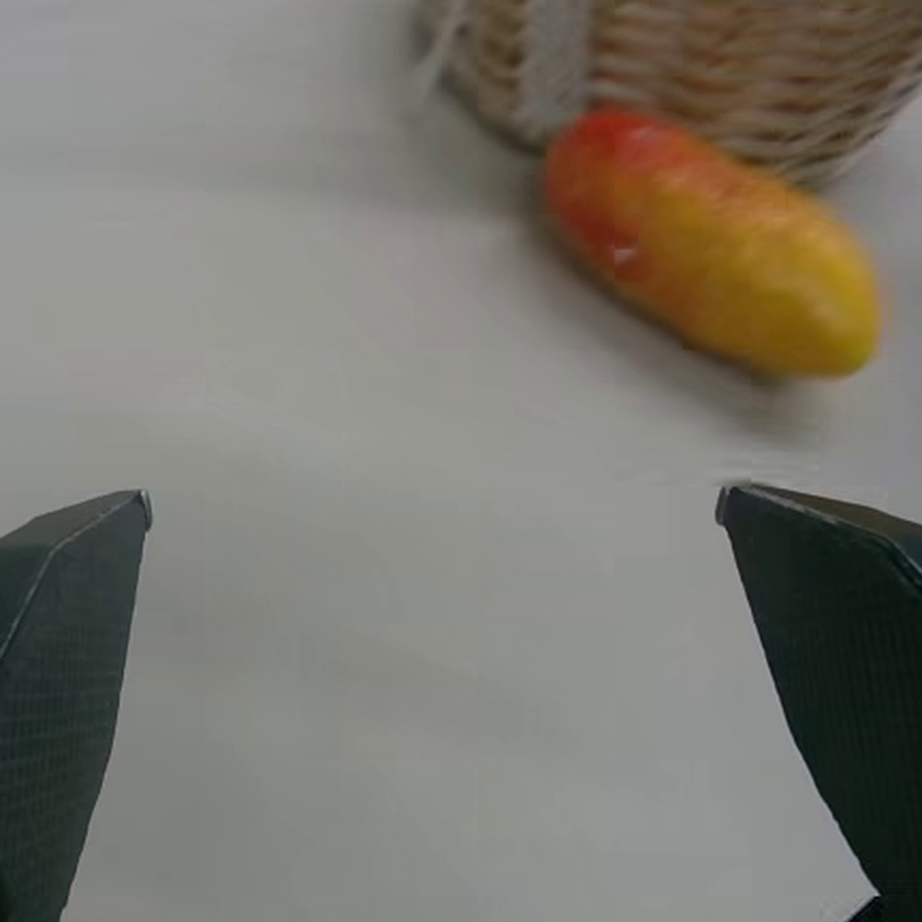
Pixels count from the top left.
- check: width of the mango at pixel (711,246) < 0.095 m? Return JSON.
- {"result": true}
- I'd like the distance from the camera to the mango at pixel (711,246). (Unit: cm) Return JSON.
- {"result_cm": 23.5}
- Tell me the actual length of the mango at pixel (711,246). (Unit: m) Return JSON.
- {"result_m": 0.115}
